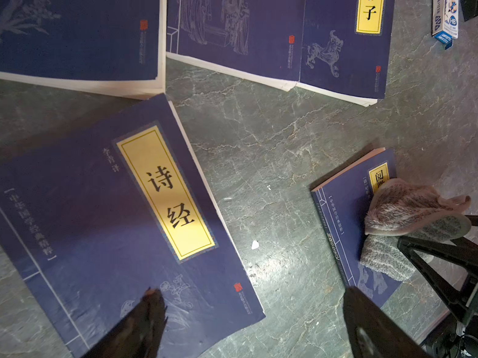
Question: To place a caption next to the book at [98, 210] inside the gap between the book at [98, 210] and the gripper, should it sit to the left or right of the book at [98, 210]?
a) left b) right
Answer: b

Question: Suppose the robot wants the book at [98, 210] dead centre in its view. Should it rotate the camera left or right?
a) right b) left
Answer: b

